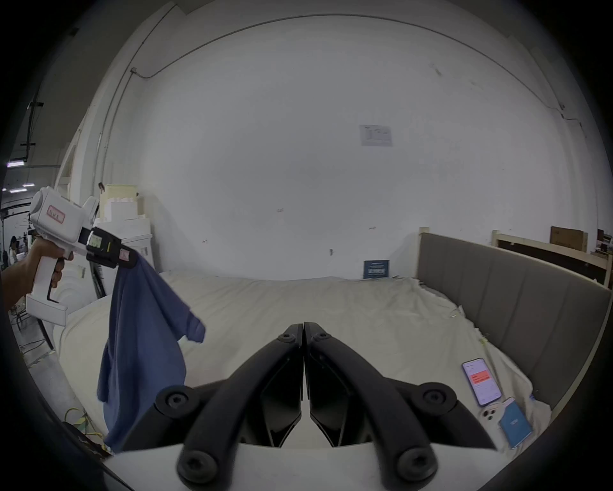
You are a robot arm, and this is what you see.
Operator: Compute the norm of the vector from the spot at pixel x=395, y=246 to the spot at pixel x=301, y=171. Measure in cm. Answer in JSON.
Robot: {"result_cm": 81.1}
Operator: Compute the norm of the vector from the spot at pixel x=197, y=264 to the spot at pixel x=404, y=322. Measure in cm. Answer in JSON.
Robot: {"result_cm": 150.0}
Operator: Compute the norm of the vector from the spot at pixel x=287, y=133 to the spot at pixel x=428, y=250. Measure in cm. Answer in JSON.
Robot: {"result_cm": 117.3}
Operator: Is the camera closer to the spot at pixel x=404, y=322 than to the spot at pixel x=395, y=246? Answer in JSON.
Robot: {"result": true}
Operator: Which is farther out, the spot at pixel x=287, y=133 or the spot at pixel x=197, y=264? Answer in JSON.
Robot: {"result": "spot at pixel x=197, y=264"}
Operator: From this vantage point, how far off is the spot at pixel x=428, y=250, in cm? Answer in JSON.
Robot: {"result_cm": 88.7}
